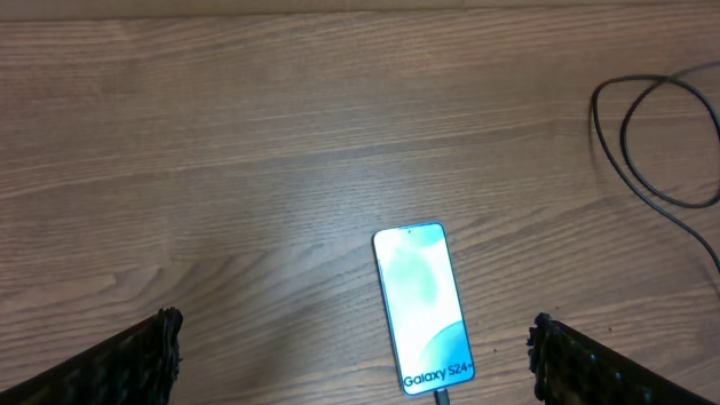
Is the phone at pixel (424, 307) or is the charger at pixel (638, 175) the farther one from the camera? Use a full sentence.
Depth comparison of the phone at pixel (424, 307) and the charger at pixel (638, 175): the farther is the charger.
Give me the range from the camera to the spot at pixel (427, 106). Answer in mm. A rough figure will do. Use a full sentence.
The spot at pixel (427, 106) appears at a camera distance of 417 mm.
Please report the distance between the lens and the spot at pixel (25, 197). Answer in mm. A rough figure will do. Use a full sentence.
The depth of the spot at pixel (25, 197) is 326 mm.
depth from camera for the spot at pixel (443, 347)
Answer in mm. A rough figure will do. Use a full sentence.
The spot at pixel (443, 347) lies at roughly 358 mm from the camera.
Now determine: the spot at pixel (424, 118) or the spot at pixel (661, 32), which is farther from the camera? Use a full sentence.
Of the pair the spot at pixel (424, 118) and the spot at pixel (661, 32), the one farther out is the spot at pixel (661, 32).
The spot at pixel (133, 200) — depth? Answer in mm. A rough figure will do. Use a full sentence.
The distance between the lens and the spot at pixel (133, 200) is 341 mm.
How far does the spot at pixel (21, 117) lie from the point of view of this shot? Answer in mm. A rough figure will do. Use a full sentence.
The depth at the spot at pixel (21, 117) is 338 mm.
